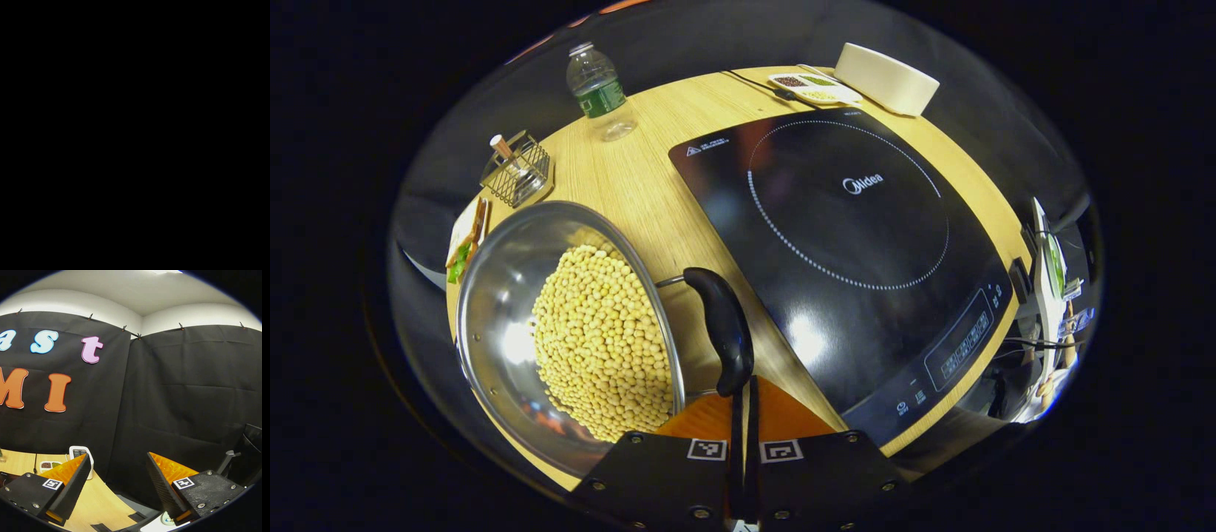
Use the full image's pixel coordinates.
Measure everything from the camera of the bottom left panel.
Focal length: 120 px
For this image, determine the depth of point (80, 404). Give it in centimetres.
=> 72.4 cm
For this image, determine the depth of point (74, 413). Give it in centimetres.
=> 70.8 cm
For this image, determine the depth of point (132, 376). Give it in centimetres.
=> 89.4 cm
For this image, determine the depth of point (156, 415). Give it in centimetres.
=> 71.7 cm
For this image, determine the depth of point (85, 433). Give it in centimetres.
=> 77.6 cm
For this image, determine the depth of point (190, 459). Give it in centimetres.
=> 50.2 cm
